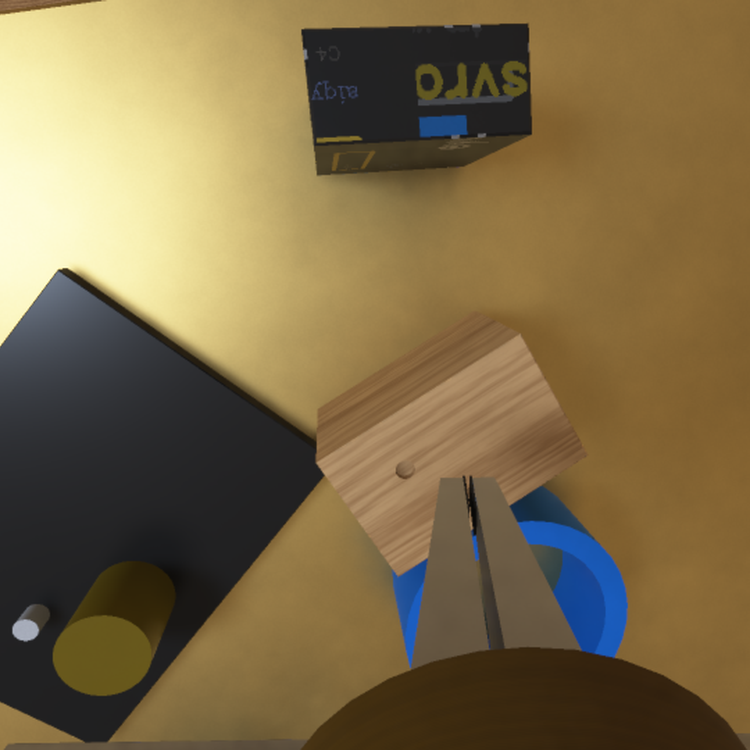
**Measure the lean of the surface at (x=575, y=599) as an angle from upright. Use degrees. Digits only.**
0

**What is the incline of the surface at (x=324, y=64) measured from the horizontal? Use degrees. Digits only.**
0

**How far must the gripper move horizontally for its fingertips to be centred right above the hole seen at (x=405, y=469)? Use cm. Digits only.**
2.0

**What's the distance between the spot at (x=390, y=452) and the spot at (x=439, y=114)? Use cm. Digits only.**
10.7

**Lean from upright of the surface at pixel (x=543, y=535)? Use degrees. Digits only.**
90

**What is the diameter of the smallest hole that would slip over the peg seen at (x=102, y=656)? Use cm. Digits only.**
3.4

